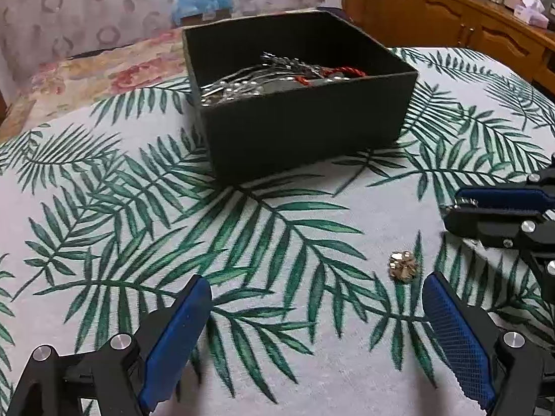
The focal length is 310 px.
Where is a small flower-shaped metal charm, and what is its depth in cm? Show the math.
Location: (403, 267)
Edge pixels: (403, 251), (403, 282)
Apparent size = 282 − 251 = 31 px
Physical size ≈ 1.6 cm
Depth = focal length × physical size ÷ apparent size = 310 × 1.6 ÷ 31 = 16.0 cm
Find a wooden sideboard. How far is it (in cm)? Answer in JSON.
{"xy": [403, 10], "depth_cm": 145.9}
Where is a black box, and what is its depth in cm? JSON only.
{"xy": [255, 137], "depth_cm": 15.5}
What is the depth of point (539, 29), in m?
0.898
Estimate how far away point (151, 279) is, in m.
0.132
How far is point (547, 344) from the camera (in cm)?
11.9
